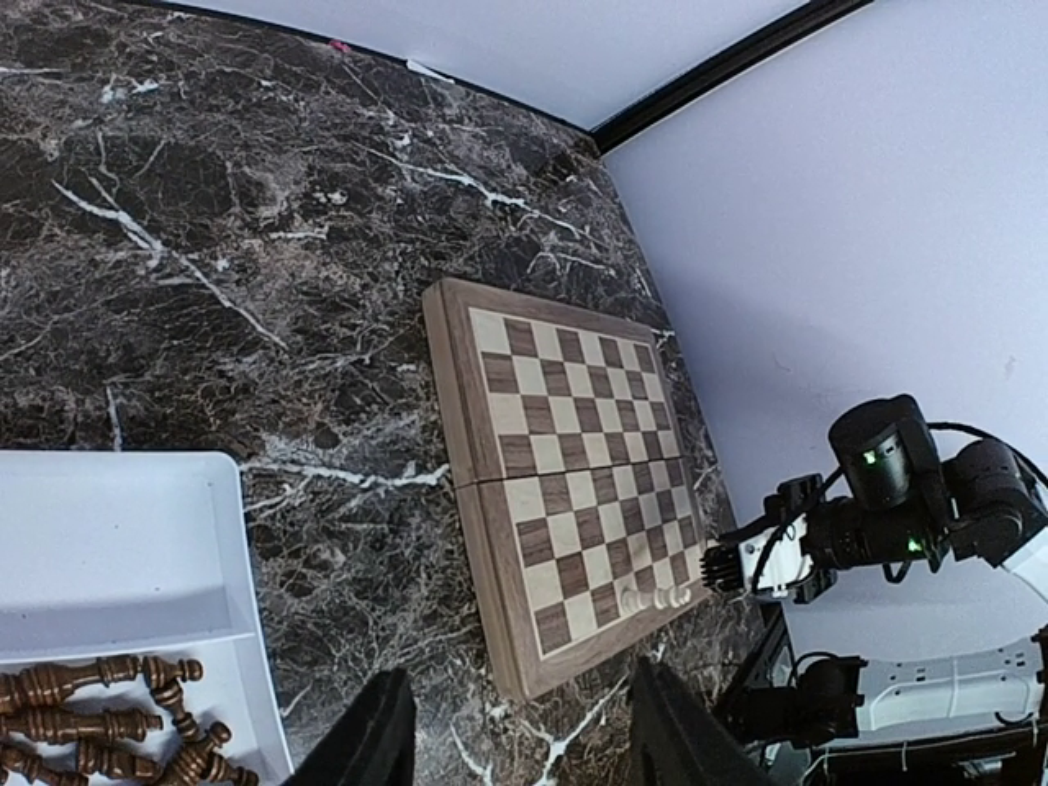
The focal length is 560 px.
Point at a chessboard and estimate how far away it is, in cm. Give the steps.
Pixel: (569, 467)
Opposite edges: (536, 298), (607, 655)
Apparent span = sqrt((607 - 536)^2 + (655 - 298)^2) = 364 px
True span: about 28.2 cm
Depth = focal length * true span / apparent span = 560 * 28.2 / 364 = 43.4 cm
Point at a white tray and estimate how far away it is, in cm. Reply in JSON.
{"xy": [125, 544], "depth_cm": 20.7}
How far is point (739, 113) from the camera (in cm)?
66.4
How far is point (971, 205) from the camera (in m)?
0.487
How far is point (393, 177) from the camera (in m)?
0.413
